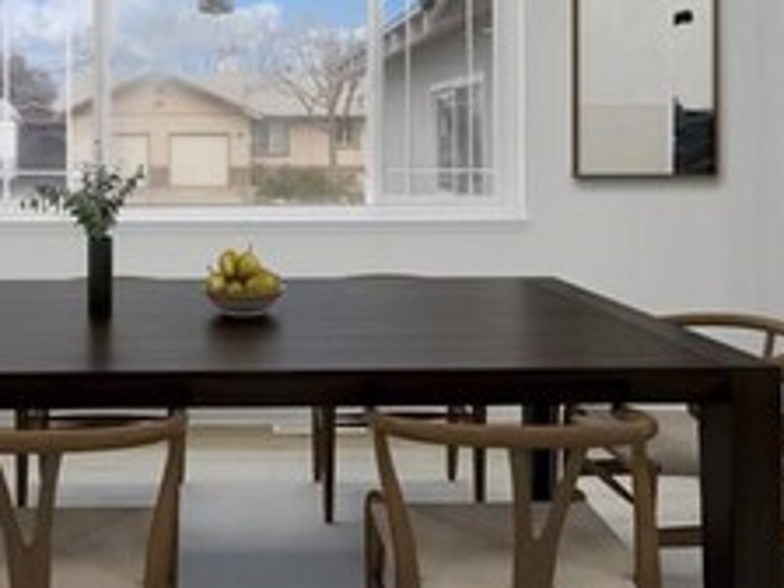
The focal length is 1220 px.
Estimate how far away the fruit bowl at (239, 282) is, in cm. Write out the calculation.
Opposite edges: (203, 282), (283, 282)
Physical span: about 20.4 cm
Span in pixels = 283 - 203 = 80 px
Distance = focal length * physical span / span in pixels = 1220 * 20.4 / 80 = 311.1 cm
